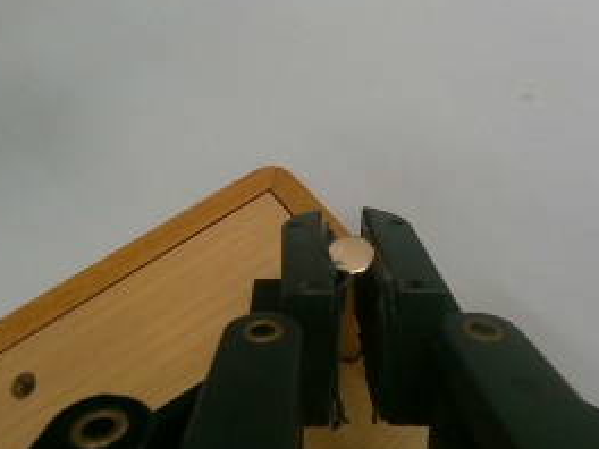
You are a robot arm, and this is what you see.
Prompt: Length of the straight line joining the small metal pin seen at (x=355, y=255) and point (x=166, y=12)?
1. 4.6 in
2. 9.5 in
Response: 2

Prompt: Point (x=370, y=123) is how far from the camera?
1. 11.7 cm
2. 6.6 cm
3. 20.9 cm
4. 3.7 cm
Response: 3

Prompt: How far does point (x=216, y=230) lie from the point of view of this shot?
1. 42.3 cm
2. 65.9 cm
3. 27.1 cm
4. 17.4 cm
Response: 4

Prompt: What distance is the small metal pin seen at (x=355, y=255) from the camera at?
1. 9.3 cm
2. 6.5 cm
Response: 1

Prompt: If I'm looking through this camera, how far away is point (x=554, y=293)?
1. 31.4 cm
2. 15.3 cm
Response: 2

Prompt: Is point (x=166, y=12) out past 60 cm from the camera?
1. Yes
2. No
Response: 2

